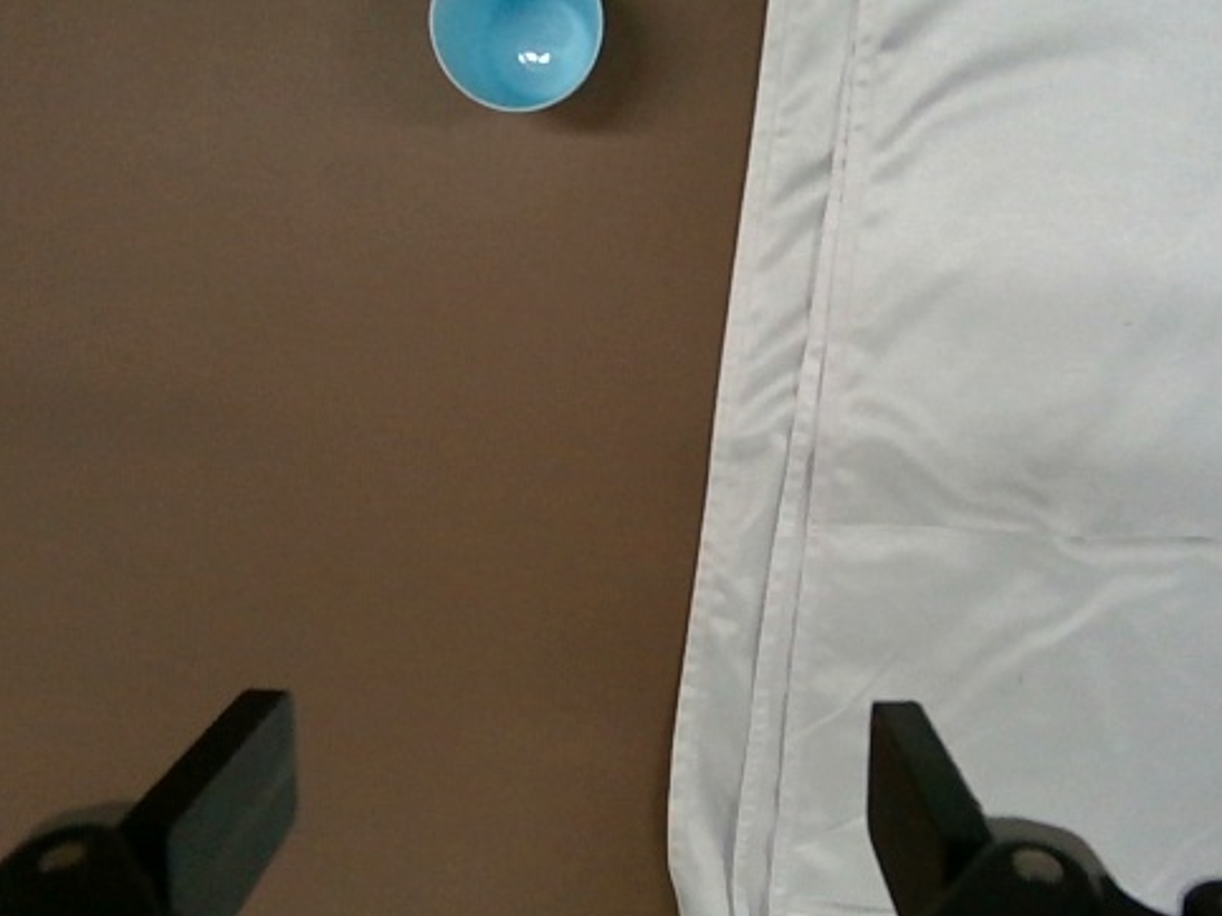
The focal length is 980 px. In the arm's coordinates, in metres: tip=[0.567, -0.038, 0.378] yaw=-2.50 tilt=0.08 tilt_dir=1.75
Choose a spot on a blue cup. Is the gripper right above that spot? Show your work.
Blue cup: at (517, 11)
Going straight down, the gripper lands at: (652, 376)
Gap right in the picture ≈ -0.066 m
Gap up in the picture ≈ 0.194 m
Picture right, in the arm's axes = (cos(yaw), sin(yaw)) = (cos(-2.50), sin(-2.50)) = (-0.801, -0.598)
Picture up, in the arm's axes = (-sin(yaw), cos(yaw)) = (0.598, -0.801)
Move = gap right × picture right + gap up × picture up = -0.066 × (-0.801, -0.598) + 0.194 × (0.598, -0.801) = (0.169, -0.116) m
New position = tip + move = (0.567, -0.038) + (0.169, -0.116) = (0.736, -0.154) m
Distance to move = √(0.169² + (-0.116)²) = 0.205 m
Lined up (within 0.02 m)? 0.205 ≥ 0.02, so no
